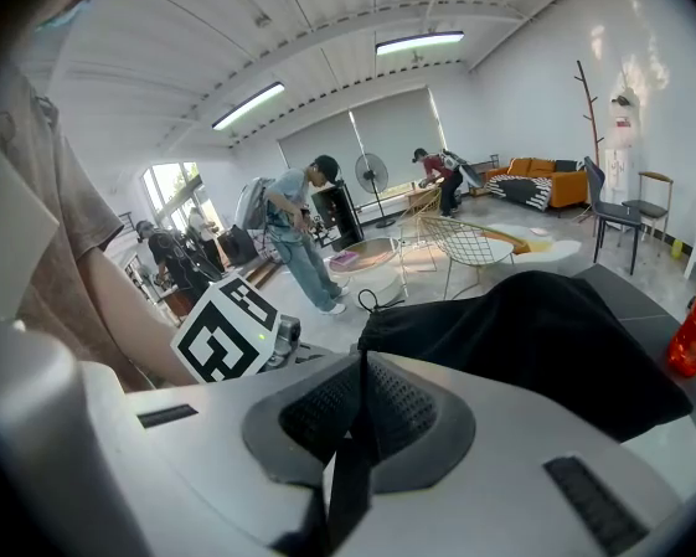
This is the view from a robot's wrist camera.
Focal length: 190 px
[request] How much distance separates the camera from pixel 310,290?
A) 1.01 meters B) 3.82 meters C) 2.45 meters D) 1.58 meters
[reply] D)
[request] is pixel 463,259 closer than 0.4 meters to the camera
A) Yes B) No
[reply] B)
[request] Give me the depth of pixel 253,333.
A) 0.12 meters B) 0.06 meters C) 0.08 meters D) 0.04 meters
[reply] A)
[request] Estimate how far from the lens pixel 352,87 is.
A) 1.66 meters B) 2.69 meters
[reply] B)
[request] Say the depth of pixel 251,111.
A) 0.85 meters B) 0.50 meters C) 2.43 meters D) 1.43 meters
[reply] C)
[request] Depth check: is pixel 352,123 in front of pixel 290,164 from the camera's point of view?
A) Yes B) No
[reply] A)
[request] Please give distance of pixel 310,290 from pixel 290,164.
A) 1.62 meters B) 3.49 meters
[reply] B)
